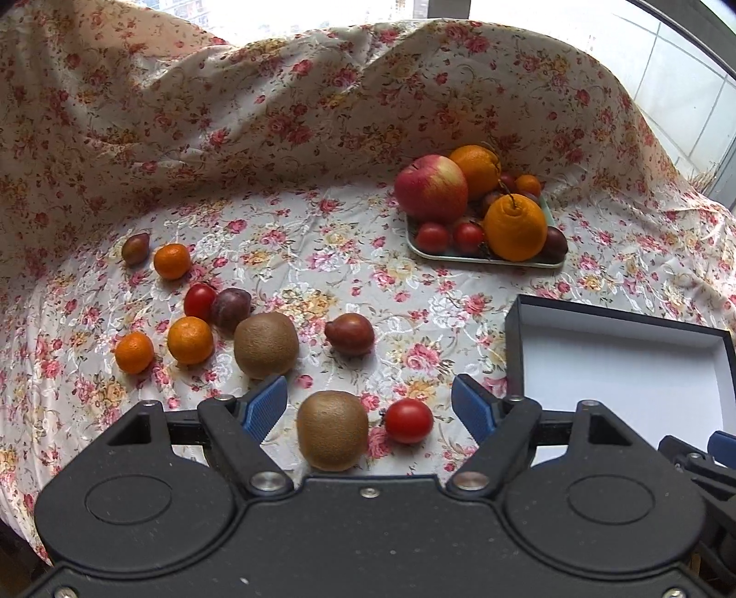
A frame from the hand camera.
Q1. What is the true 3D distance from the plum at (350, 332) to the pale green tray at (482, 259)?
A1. That's roughly 16.4 centimeters.

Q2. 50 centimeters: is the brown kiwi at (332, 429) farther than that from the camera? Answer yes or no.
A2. no

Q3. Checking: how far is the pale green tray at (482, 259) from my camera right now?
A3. 34.3 centimeters or so.

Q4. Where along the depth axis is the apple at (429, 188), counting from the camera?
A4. Looks like 32.5 centimeters.

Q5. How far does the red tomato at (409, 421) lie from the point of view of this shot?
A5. Maybe 23.7 centimeters.

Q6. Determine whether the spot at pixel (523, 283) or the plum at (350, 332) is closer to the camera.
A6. The plum at (350, 332), it seems.

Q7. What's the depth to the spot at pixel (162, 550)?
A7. It's about 3.6 centimeters away.

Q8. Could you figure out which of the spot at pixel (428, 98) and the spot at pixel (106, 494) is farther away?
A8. The spot at pixel (428, 98) is farther.

